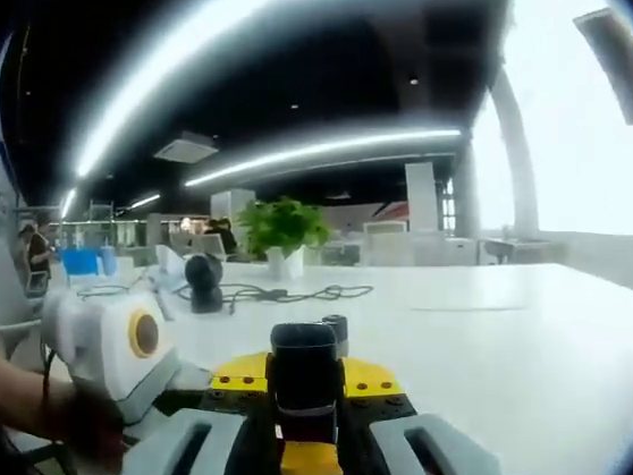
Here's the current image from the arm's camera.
Measured point to point, the cap at x=304, y=342 and the plant at x=281, y=229 are 0.761 metres apart.
Of the plant at x=281, y=229 and the cap at x=304, y=342, the one sitting further away is the plant.
Between the bottle at x=304, y=388 and the table at x=508, y=337, the one that lies farther from the camera is the table.
The segment joining the table at x=508, y=337 and the bottle at x=304, y=388 has a length of 0.369 metres.
Measured from the camera, the surface at x=500, y=298 is 0.442 metres away.
A string stretched from the surface at x=152, y=143 to the surface at x=356, y=130 would measure 3.308 metres.
From the camera's viewpoint, the farther of the surface at x=152, y=143 and the surface at x=249, y=266 is the surface at x=152, y=143.
Of the surface at x=226, y=117 and the surface at x=402, y=269, the one with the larger depth is the surface at x=226, y=117.
